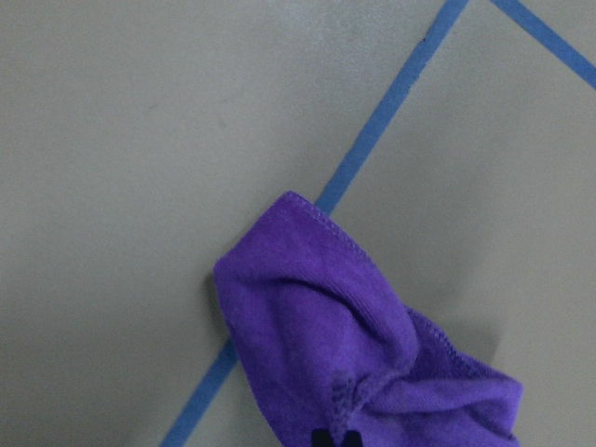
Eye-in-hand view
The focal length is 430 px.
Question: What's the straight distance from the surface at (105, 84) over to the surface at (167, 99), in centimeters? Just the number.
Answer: 2.7

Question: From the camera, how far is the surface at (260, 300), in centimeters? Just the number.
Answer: 19.4

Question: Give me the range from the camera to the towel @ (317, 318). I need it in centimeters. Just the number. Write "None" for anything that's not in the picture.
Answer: 18.4

